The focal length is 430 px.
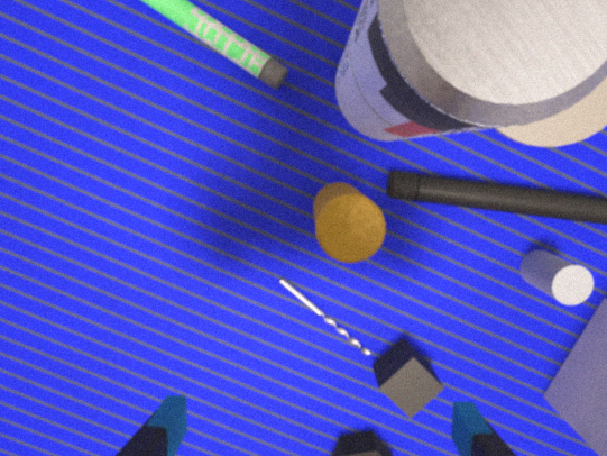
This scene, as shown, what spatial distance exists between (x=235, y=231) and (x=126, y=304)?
0.07 m

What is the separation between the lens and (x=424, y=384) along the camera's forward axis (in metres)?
0.21

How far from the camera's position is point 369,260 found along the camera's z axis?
0.742 feet

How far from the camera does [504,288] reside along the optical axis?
8.99 inches

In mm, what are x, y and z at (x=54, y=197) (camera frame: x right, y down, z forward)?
(-127, -16, 222)

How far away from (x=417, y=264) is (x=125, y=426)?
18.5 cm

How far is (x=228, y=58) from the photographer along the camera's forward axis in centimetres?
20.9

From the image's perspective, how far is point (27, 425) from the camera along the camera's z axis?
244mm

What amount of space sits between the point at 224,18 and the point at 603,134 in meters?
0.20

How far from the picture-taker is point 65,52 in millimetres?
209

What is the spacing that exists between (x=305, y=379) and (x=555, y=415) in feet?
0.47

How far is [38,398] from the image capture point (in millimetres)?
242

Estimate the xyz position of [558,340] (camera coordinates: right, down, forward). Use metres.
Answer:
(0.139, 0.062, 0.233)

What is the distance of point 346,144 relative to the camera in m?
0.22
